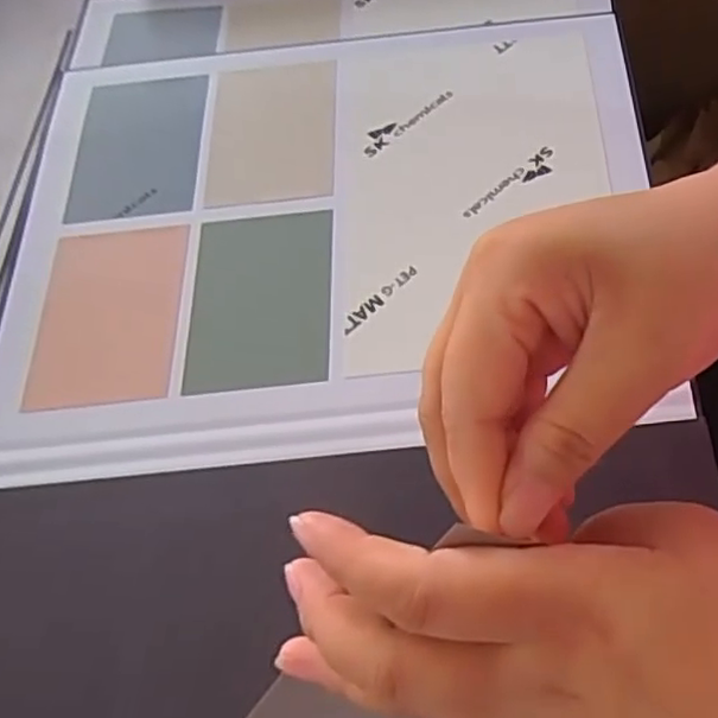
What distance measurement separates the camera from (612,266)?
0.586 ft

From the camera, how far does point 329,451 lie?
0.40m

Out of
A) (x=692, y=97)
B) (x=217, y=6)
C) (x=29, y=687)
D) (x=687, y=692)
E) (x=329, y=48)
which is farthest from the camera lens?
(x=692, y=97)

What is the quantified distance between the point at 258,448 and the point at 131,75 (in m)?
0.30

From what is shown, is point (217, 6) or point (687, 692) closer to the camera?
point (687, 692)

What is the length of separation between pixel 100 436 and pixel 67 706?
0.412 feet

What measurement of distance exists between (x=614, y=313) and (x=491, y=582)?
0.07 metres

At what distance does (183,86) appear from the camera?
53.0 centimetres

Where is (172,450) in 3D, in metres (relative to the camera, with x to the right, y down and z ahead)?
(-0.089, 0.044, 0.422)

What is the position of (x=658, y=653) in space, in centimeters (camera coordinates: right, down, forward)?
(7.5, 7.2, 17.8)

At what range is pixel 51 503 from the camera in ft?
1.40

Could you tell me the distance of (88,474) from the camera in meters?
0.43

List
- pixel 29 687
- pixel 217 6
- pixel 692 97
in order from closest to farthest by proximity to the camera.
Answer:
1. pixel 29 687
2. pixel 217 6
3. pixel 692 97

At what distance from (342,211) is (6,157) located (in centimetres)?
25.1

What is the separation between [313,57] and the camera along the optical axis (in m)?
0.50

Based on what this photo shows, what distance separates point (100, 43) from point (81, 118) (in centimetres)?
6.7

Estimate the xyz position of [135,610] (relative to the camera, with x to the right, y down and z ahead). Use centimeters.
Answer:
(-9.8, 11.6, 39.9)

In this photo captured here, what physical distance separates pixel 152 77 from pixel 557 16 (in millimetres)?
283

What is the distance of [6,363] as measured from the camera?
18.43 inches

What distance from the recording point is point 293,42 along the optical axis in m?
0.53

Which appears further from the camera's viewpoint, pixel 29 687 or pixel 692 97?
pixel 692 97

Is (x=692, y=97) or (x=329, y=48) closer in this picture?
(x=329, y=48)

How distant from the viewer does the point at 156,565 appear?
40.4cm
